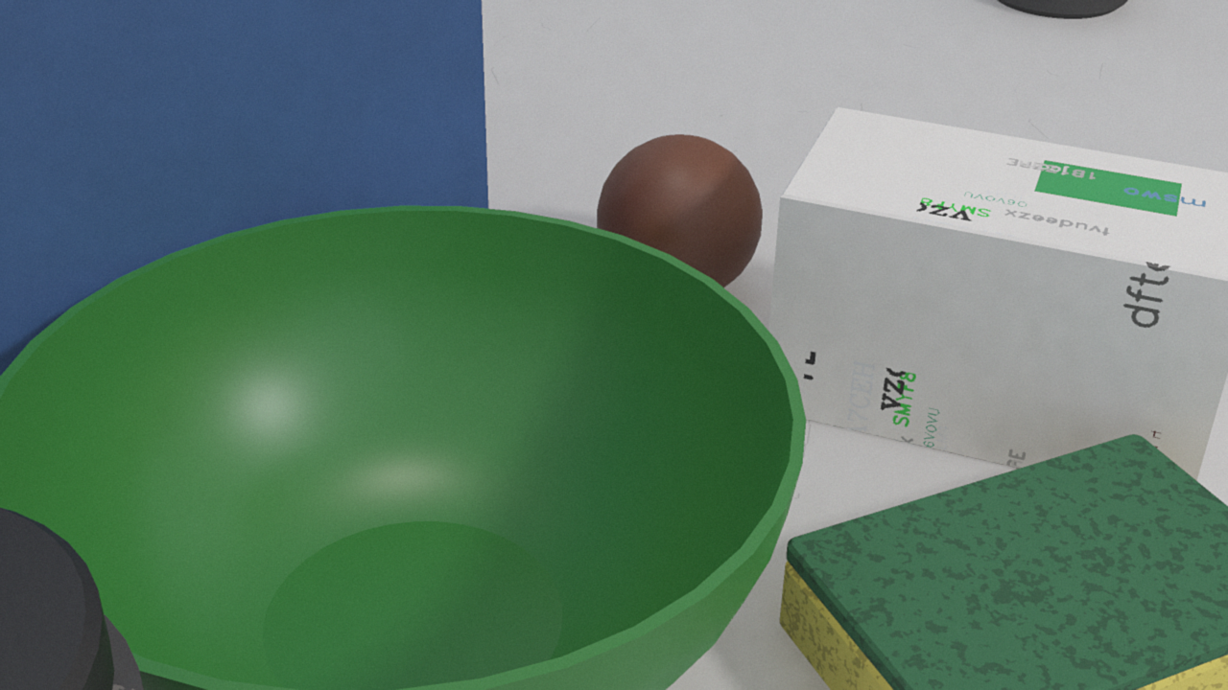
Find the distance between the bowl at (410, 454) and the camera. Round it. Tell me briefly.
Estimated at 0.44 metres.
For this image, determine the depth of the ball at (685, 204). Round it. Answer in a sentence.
That's 0.50 metres.
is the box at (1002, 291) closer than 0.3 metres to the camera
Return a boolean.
False
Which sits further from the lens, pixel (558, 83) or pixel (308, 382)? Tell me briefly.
Pixel (558, 83), I'd say.
